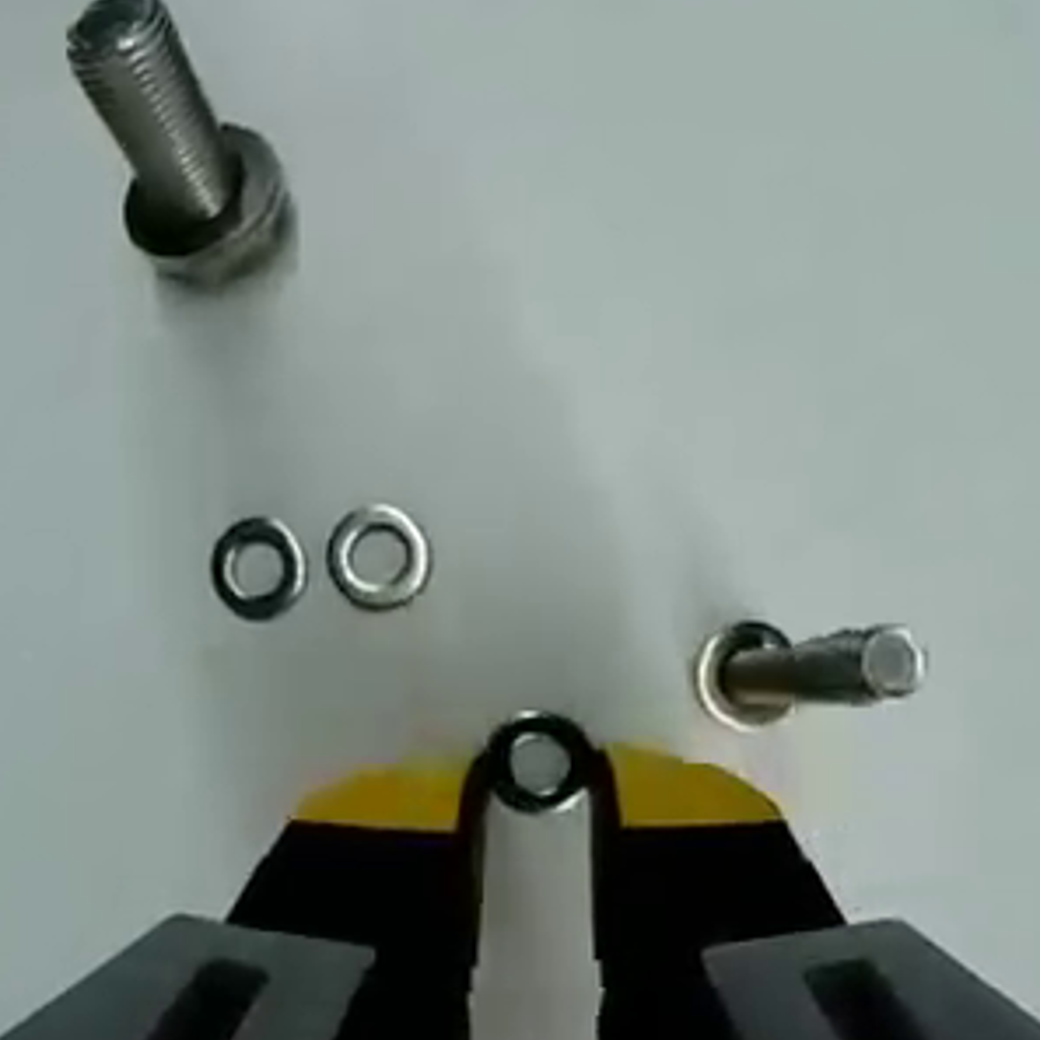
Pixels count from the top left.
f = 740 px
will need to grip the small metal washer located at (376, 593), how wide is it
Give it in cm.
Around 2 centimeters.
Give me the depth of the small metal washer located at (376, 593). Give it in cm.
Around 13 centimeters.
